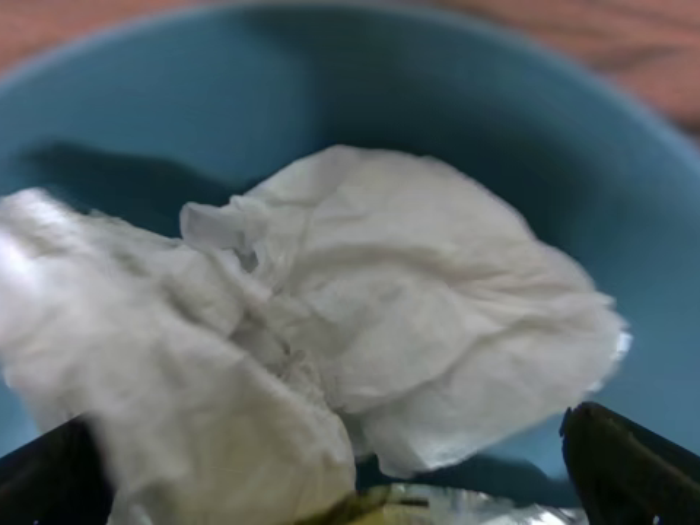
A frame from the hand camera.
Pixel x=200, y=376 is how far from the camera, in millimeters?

About 80 millimeters.

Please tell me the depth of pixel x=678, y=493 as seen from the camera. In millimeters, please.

Estimated at 66 millimeters.

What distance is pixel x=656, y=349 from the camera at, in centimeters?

It's roughly 11.2 centimeters from the lens.

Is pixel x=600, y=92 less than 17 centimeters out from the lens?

Yes

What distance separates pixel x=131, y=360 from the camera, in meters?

Around 0.076 meters.

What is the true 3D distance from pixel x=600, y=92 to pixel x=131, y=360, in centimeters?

Roughly 9.9 centimeters.

